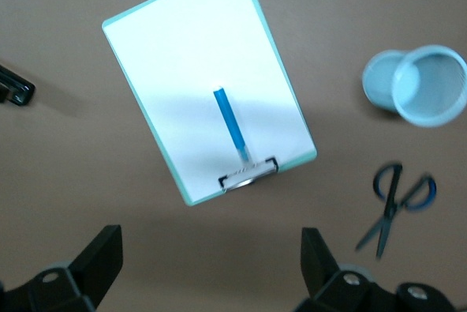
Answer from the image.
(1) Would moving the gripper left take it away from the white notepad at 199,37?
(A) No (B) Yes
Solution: A
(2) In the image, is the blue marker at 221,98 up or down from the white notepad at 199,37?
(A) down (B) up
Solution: A
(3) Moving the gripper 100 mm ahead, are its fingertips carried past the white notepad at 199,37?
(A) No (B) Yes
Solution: A
